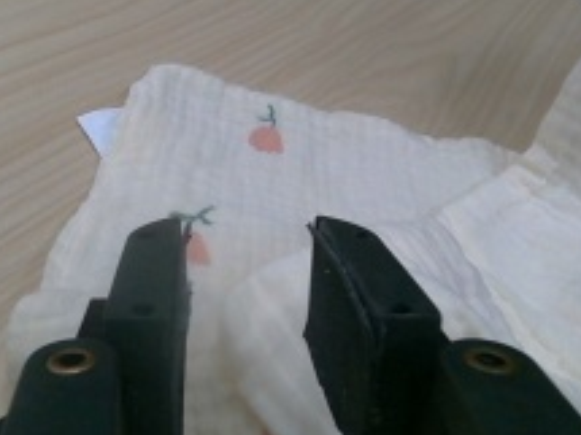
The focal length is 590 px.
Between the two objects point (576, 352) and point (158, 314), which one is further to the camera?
point (576, 352)

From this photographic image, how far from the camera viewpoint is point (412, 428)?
7.8cm

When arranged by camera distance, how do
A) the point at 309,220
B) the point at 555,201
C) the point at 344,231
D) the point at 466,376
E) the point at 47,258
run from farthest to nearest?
the point at 555,201 > the point at 309,220 > the point at 47,258 > the point at 344,231 > the point at 466,376

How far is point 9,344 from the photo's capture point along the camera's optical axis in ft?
0.474

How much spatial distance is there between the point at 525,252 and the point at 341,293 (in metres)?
0.169

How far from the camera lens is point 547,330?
0.212m

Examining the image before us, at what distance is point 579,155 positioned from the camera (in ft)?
0.848

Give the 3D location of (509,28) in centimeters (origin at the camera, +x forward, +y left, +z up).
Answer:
(39.8, -13.5, 11.9)

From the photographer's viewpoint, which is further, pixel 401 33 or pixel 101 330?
pixel 401 33

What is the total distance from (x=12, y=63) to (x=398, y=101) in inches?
7.03

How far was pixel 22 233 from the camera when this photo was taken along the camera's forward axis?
17.3cm

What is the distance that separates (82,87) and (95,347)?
18.3cm

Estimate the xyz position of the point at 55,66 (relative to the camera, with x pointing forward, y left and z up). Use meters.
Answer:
(0.230, 0.096, 0.062)

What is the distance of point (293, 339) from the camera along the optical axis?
11.9cm

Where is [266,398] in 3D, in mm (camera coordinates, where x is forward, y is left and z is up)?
(115, 5, -36)

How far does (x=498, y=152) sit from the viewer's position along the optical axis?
0.961ft

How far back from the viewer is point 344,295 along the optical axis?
0.285 feet

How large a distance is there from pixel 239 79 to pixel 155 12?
0.059 meters

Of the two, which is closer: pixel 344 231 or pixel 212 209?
pixel 344 231

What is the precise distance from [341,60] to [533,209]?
0.382ft

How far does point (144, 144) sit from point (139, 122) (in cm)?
1.3

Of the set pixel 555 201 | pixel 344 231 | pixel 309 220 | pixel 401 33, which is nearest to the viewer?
pixel 344 231

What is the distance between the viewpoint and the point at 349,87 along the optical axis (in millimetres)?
292
